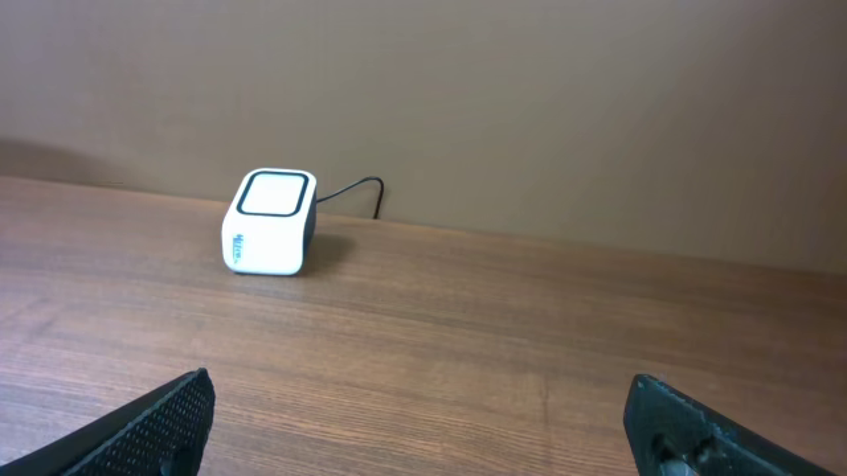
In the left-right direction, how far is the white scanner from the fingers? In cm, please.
The sideways correction needed to align the end effector with the white scanner is 16.6 cm left.
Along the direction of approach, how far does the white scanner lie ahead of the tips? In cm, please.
The along-axis distance from the fingertips to the white scanner works out to 35.9 cm.
